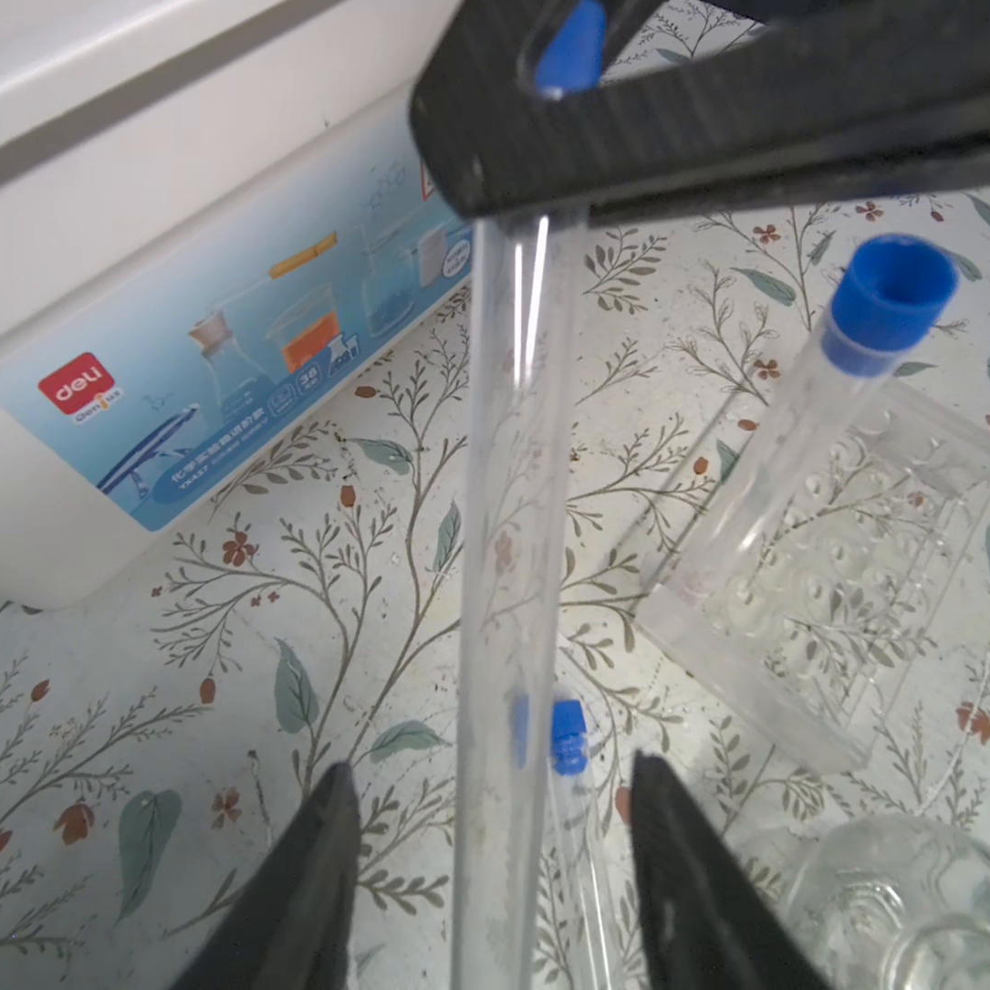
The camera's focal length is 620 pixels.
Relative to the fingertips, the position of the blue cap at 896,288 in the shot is higher.
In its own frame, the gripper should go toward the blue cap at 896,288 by 66 millimeters to the right and 64 millimeters up.
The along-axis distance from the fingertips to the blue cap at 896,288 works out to 37 millimeters.
